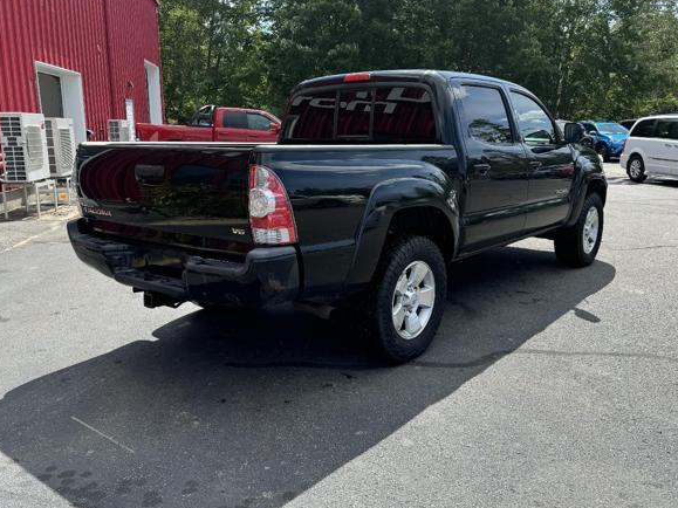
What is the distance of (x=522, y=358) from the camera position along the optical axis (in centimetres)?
415

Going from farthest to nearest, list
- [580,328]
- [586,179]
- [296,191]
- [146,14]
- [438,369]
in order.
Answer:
1. [146,14]
2. [586,179]
3. [580,328]
4. [438,369]
5. [296,191]

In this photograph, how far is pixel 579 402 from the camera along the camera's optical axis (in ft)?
11.6

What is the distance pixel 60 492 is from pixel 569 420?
2.49 metres

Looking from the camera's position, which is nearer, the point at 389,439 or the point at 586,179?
the point at 389,439

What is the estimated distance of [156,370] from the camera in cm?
401

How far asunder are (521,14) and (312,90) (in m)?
24.5

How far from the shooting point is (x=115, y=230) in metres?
3.98

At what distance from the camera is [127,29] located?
62.1 ft

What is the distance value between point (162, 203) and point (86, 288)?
2.89 m

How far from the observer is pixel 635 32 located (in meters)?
30.1

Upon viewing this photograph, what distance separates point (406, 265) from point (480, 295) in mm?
1879

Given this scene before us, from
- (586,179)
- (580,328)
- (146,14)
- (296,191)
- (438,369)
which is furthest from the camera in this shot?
(146,14)

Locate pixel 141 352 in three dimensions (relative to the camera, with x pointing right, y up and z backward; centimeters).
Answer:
(-135, -67, -432)

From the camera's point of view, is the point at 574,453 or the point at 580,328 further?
the point at 580,328

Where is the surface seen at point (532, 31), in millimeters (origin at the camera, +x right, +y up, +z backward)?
(8217, 9485, -26655)

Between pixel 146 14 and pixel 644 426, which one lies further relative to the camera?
pixel 146 14

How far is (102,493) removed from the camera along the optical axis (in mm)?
2726

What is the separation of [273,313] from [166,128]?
1311 cm

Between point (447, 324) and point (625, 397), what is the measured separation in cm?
149

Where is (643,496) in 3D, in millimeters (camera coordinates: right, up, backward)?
(1292, -1031, -2651)

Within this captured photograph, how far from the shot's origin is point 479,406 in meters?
3.47

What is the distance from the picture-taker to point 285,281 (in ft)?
10.4
